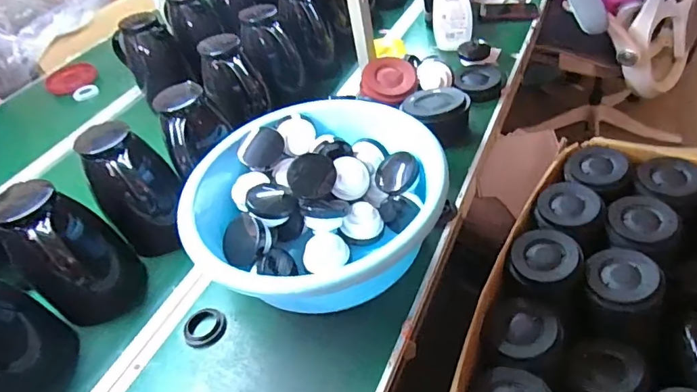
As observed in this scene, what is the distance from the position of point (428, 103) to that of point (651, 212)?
44.6cm

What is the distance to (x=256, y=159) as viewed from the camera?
846 millimetres

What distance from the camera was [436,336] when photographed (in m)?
1.03

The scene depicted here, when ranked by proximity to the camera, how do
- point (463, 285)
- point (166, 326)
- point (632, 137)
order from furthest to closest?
1. point (632, 137)
2. point (463, 285)
3. point (166, 326)

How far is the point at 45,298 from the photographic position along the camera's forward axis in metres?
0.73

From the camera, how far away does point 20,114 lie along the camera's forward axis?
1174 millimetres

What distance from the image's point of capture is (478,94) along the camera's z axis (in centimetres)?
100.3

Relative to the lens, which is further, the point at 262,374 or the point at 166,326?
the point at 166,326

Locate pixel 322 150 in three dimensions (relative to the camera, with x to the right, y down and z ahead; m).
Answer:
(-0.039, -0.077, 0.801)

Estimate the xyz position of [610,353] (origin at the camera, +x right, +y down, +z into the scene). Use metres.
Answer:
(0.407, 0.245, 0.696)

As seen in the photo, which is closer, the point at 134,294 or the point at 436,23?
the point at 134,294

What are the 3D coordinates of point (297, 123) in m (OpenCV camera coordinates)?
(-0.084, -0.127, 0.835)

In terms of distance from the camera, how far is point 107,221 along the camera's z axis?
0.78 meters

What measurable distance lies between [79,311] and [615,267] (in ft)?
2.69

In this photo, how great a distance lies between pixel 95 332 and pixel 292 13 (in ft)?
2.35

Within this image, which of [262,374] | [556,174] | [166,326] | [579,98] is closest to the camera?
[262,374]

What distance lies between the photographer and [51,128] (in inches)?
45.97

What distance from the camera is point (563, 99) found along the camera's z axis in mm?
2150

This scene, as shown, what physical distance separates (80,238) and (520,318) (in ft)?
2.21

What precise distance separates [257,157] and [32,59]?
0.82m

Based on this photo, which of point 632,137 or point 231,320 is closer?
point 231,320

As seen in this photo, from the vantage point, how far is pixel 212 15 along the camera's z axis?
1157mm

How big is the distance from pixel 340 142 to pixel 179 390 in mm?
436
